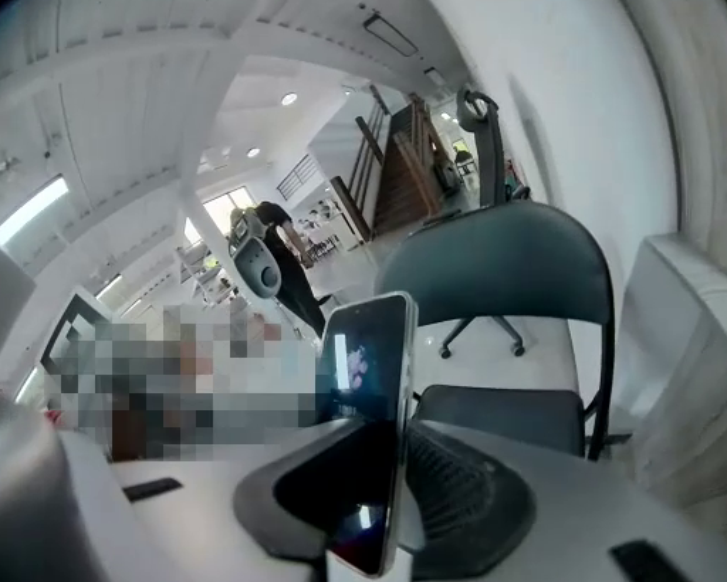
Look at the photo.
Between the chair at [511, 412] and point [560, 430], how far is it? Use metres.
0.107 m
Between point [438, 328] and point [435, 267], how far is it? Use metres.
0.991 m
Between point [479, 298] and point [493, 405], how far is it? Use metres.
0.267 m
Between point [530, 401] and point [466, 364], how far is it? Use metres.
0.612 m
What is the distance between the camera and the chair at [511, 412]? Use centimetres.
33.9 cm
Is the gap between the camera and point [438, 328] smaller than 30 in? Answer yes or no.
no
